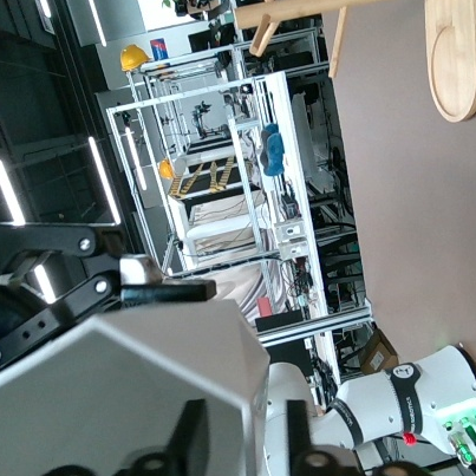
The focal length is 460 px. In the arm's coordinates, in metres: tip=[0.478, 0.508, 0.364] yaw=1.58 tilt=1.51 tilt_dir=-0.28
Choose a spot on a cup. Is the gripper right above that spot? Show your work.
Cup: at (108, 411)
Spot straight below the gripper: (244, 424)
Gap right in the picture: about -0.015 m
Gap up in the picture: about -0.002 m
Picture right, in the arm's axes = (cos(yaw), sin(yaw)) = (cos(1.58), sin(1.58)) = (-0.009, 1.000)
Picture up, in the arm's axes = (-sin(yaw), cos(yaw)) = (-1.000, -0.009)
Move = gap right * picture right + gap up * picture up = -0.015 * (-0.009, 1.000) + (-0.002) * (-1.000, -0.009) = (0.002, -0.015) m
New position = tip + move = (0.478, 0.508) + (0.002, -0.015) = (0.480, 0.493) m
Distance to move = sqrt(0.002^2 + (-0.015)^2) = 0.015 m
Lined up (within 0.02 m)? 0.015 < 0.02, so yes
